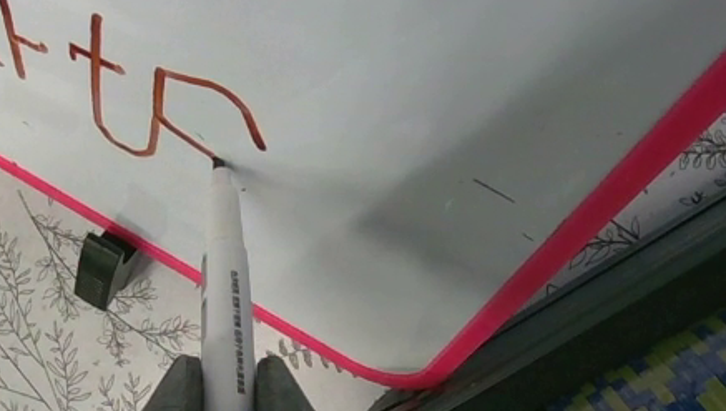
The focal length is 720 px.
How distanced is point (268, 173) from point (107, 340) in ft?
0.405

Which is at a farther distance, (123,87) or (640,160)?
(123,87)

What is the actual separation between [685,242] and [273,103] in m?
0.115

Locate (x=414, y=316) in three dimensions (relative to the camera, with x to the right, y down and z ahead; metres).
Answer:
(0.013, 0.030, 0.193)

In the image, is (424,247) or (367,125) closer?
(367,125)

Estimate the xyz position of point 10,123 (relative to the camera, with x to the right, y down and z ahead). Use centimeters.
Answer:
(-11.0, -2.6, 21.3)

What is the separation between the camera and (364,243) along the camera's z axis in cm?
17.9

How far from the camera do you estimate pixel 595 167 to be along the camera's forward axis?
0.135 metres

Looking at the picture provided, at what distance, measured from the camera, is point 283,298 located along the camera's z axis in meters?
0.217

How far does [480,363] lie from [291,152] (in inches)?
3.23

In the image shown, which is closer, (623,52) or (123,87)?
(623,52)

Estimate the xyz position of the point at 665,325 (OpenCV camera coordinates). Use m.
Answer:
(0.075, 0.031, 0.194)

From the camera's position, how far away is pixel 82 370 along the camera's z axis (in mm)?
258

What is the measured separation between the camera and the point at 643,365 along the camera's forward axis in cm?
19.1

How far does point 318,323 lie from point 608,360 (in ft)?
0.261

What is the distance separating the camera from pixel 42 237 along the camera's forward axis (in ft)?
0.847

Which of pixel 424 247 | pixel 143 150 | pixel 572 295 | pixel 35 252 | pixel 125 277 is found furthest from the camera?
pixel 35 252

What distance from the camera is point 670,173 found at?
0.243 m

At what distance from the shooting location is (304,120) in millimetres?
157

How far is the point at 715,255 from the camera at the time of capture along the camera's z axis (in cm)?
19.3

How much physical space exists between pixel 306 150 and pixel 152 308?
0.123m

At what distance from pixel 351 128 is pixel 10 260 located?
174mm

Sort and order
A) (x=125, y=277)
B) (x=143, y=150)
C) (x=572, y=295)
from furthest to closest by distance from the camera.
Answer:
(x=125, y=277), (x=572, y=295), (x=143, y=150)
